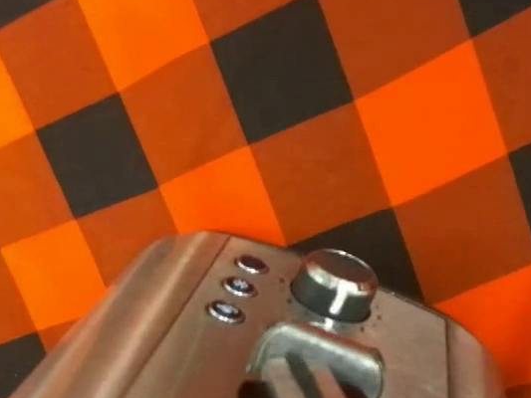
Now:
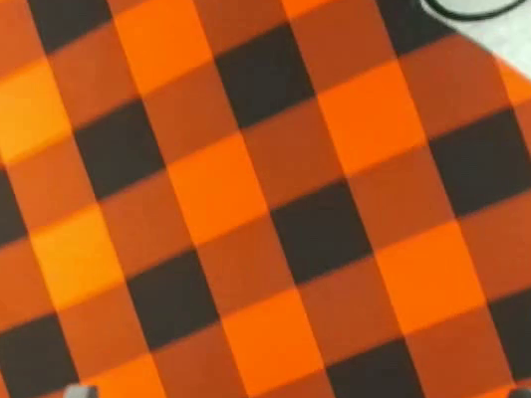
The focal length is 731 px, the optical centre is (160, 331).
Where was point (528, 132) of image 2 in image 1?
out of view
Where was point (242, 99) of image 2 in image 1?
out of view
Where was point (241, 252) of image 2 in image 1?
out of view
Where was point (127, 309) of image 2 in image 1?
out of view
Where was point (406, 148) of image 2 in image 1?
out of view
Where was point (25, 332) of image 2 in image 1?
out of view
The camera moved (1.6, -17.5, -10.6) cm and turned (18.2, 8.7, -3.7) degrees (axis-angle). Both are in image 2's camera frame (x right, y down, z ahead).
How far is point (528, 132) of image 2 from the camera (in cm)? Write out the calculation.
Match in image 1: out of view, so can't triangulate
Estimated depth: about 35.0 cm
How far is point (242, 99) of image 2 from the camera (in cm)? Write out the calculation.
Match in image 1: out of view, so can't triangulate
Estimated depth: about 37.5 cm
